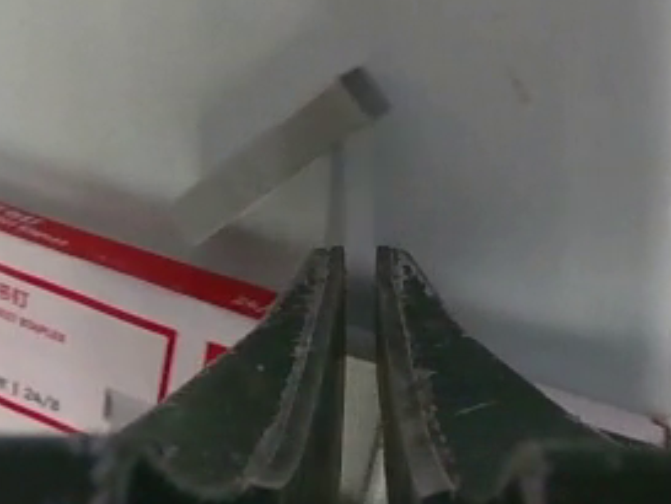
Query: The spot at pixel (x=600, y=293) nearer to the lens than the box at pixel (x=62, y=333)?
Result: yes
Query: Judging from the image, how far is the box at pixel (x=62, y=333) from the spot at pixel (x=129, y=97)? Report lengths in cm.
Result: About 4 cm apart.
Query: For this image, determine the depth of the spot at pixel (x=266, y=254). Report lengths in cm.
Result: Somewhere near 16 cm.
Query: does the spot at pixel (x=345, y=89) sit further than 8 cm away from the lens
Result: yes
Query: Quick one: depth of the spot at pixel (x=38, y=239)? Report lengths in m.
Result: Depth: 0.17 m.
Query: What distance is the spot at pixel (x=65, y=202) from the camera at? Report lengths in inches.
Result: Looks like 7 in.
